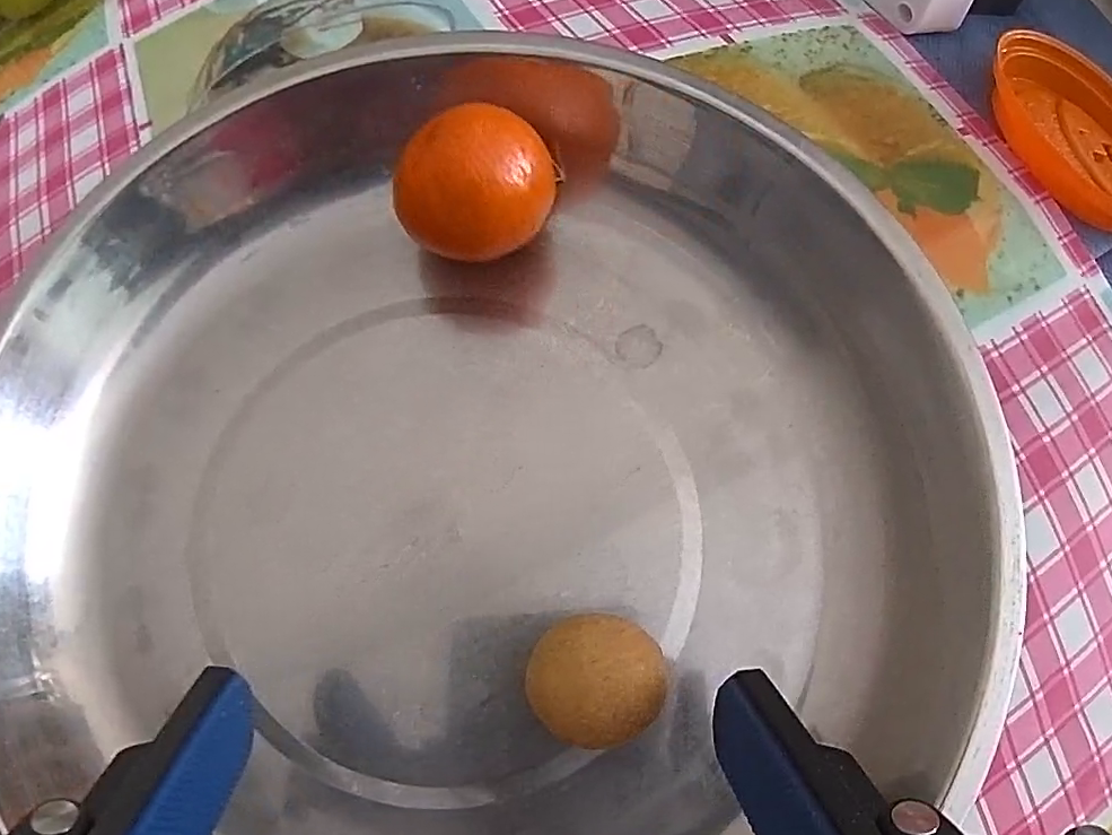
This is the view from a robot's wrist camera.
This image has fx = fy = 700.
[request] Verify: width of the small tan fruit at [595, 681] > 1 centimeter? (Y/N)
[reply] Y
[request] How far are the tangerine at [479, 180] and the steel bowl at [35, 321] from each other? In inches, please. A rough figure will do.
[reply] 4 inches
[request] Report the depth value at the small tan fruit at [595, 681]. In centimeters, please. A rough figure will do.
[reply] 12 centimeters
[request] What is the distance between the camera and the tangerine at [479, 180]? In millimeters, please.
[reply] 133 millimeters
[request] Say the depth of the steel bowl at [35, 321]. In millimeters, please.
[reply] 143 millimeters
